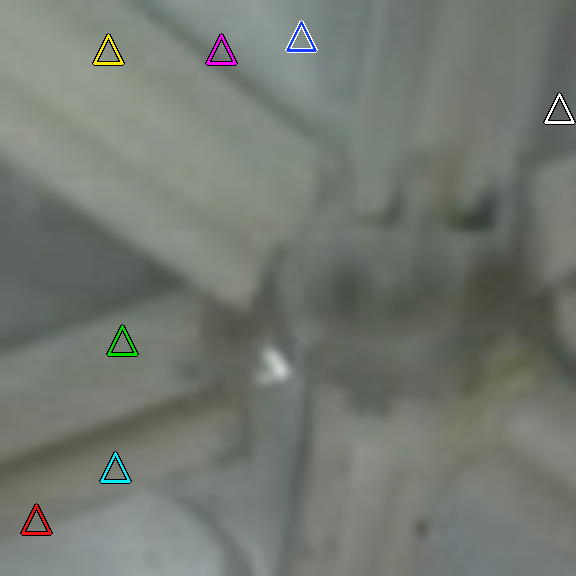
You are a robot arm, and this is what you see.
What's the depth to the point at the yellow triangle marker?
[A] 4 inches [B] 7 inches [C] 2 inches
C
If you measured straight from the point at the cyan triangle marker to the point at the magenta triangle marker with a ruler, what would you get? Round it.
1 inch.
